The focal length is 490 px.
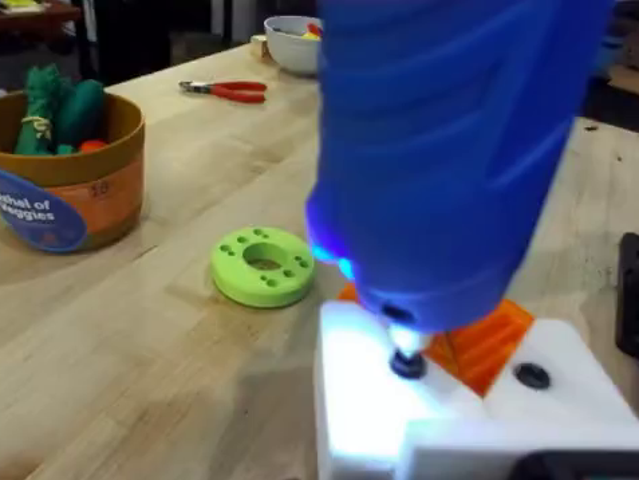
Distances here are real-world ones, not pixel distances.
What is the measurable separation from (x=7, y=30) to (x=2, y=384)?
133.0 centimetres

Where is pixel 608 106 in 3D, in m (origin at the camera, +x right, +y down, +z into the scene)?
(0.855, -0.394, 1.488)

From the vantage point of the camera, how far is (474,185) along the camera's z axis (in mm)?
78

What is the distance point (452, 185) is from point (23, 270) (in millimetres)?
404

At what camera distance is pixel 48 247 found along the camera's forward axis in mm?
396

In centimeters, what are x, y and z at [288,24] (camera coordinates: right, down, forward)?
(-5.6, -39.0, 88.8)

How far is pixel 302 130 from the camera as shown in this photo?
2.211 ft

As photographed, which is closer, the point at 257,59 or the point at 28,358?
the point at 28,358

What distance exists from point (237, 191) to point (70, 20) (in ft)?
4.07

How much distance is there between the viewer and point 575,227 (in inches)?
22.25

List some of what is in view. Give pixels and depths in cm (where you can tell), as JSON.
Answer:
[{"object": "white holder", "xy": [362, 400]}, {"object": "bucket", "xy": [56, 173], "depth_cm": 35.1}]

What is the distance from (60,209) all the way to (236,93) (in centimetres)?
41.7

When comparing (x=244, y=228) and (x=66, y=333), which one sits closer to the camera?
(x=66, y=333)

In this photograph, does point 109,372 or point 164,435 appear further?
point 109,372

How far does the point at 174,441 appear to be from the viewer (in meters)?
0.29

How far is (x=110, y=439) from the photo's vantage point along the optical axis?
0.28 m

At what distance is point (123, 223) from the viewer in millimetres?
422

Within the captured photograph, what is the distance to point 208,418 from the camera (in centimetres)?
30.5
